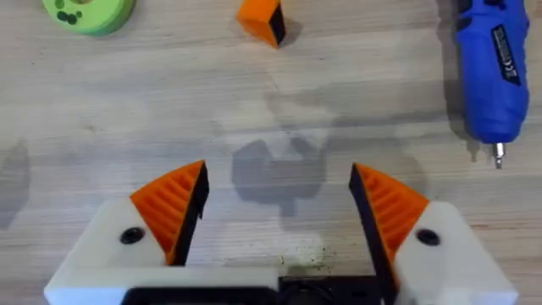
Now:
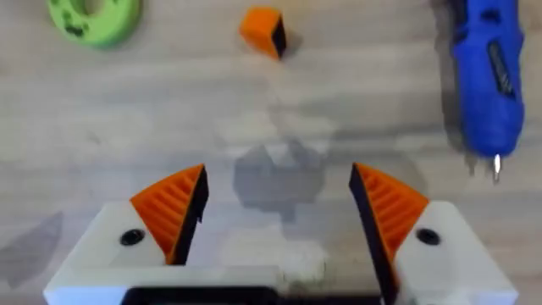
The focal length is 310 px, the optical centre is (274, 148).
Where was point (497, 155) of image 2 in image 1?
[500, 143]
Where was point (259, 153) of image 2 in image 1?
[258, 143]
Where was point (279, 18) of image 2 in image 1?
[278, 5]
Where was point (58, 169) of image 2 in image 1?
[56, 159]
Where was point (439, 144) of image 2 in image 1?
[441, 131]
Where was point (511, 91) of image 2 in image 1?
[516, 77]
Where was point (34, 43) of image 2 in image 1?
[27, 31]
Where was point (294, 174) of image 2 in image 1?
[293, 163]
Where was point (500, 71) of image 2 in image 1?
[504, 57]
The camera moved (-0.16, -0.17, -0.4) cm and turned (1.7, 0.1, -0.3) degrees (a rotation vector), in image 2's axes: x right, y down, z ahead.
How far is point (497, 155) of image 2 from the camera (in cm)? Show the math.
Match in image 1: (500, 143)
Lens distortion: small
With the camera's turn undone = (500, 143) rotated by (-1.7, -0.1, 0.3) degrees = (499, 153)
Parallax in x = 499 − 497 = 2 px, too small to triangulate
Depth by eye ≈ 27.1 cm
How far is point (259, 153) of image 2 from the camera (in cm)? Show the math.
Match in image 1: (258, 143)
Lens distortion: small
With the camera's turn undone = (258, 143) rotated by (-1.7, -0.1, 0.3) degrees = (257, 152)
Parallax in x = 257 − 259 = -2 px, too small to triangulate
Depth by eye ≈ 32.3 cm
